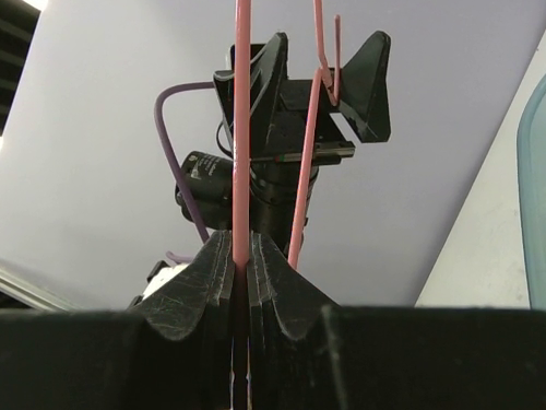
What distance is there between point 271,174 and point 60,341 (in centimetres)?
31.8

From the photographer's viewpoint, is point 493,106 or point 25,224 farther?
point 25,224

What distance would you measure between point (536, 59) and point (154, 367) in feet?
2.862

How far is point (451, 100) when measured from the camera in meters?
0.790

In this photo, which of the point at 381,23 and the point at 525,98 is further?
the point at 381,23

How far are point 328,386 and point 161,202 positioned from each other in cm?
83.4

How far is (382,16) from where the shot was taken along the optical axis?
78.3 centimetres

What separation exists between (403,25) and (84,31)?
0.617m

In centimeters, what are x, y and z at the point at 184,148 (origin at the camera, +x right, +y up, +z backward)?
(-17.4, 11.1, -82.7)

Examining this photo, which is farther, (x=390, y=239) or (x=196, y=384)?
(x=390, y=239)

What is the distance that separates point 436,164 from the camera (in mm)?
805

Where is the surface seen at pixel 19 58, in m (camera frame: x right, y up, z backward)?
(-1.469, 0.846, -2.331)

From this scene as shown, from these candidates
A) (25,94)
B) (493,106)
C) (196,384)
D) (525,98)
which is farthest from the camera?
(25,94)

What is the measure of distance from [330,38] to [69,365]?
840 mm

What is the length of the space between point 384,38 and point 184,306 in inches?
9.22

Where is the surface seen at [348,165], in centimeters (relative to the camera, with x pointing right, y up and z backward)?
(14.1, 7.5, -81.7)

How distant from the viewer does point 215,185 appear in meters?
0.386

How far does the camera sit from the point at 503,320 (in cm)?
3.4

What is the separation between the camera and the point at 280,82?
26.0 centimetres

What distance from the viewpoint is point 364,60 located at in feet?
0.944

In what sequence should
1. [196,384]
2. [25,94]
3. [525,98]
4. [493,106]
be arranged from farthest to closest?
[25,94] > [493,106] > [525,98] > [196,384]

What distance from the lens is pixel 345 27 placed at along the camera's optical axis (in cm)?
78.9

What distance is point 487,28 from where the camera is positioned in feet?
2.532
